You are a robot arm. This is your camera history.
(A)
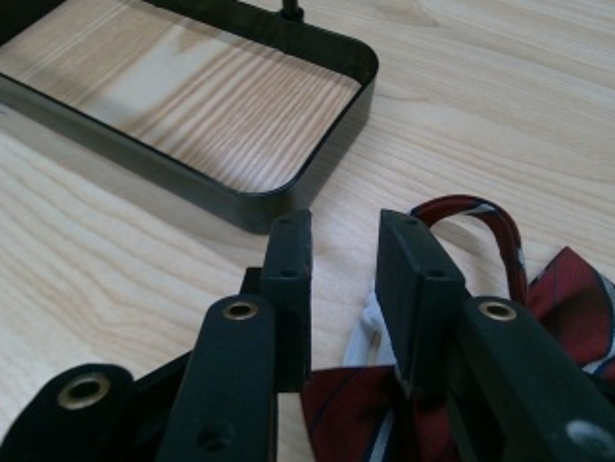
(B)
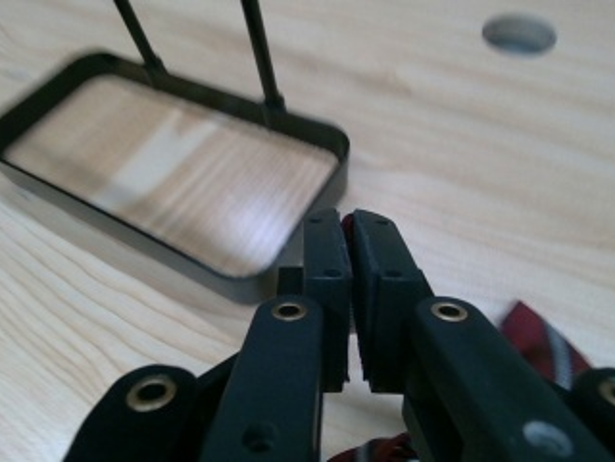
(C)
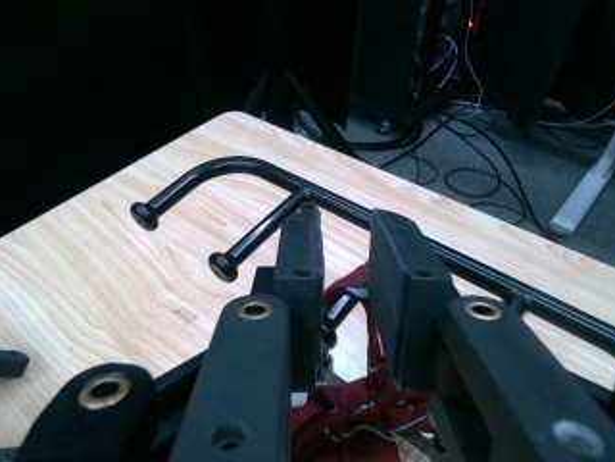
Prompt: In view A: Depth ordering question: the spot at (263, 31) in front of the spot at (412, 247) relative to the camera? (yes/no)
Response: no

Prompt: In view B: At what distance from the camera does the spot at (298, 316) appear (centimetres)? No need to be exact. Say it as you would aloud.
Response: seven centimetres

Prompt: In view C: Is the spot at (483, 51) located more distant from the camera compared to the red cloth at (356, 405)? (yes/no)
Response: yes

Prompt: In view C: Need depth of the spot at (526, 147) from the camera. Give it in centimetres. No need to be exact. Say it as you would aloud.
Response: one hundred sixty-five centimetres

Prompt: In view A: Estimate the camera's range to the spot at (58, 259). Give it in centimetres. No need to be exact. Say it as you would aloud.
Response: seventeen centimetres

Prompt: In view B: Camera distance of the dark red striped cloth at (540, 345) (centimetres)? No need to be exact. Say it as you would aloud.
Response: sixteen centimetres

